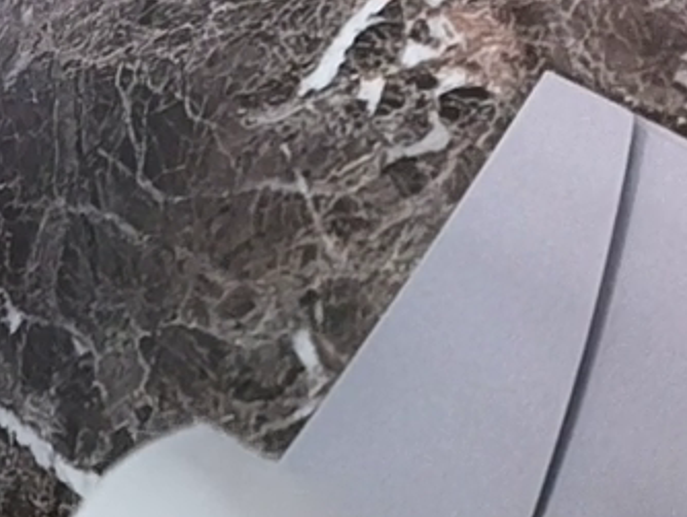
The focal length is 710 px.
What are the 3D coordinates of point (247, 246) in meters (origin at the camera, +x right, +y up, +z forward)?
(-0.018, 0.002, 0.131)

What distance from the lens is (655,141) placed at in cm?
9.6

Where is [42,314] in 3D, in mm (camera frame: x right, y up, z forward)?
(-73, -13, 161)

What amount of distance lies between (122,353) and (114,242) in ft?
0.091

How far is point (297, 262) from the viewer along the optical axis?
0.123 metres

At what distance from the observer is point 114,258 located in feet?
0.498

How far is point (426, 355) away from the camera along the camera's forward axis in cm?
10.5

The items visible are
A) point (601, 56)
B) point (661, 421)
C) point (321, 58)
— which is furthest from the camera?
point (321, 58)

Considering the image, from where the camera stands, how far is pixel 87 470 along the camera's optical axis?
0.446 ft

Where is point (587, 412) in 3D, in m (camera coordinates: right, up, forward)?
(0.033, -0.020, 0.089)

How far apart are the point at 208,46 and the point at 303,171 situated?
1.97 inches

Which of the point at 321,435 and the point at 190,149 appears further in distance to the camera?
the point at 190,149

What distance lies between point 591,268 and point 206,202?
0.078 m

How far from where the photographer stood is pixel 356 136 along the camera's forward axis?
126mm

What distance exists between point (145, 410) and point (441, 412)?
62mm

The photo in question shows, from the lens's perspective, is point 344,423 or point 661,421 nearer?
point 661,421

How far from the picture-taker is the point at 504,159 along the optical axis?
0.108 meters

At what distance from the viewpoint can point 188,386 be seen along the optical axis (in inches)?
5.04

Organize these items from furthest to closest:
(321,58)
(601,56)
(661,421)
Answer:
1. (321,58)
2. (601,56)
3. (661,421)

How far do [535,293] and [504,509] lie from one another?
0.030 meters

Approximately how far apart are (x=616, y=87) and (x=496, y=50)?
0.074 ft

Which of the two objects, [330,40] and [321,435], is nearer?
[321,435]

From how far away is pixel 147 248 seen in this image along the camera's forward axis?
0.147m
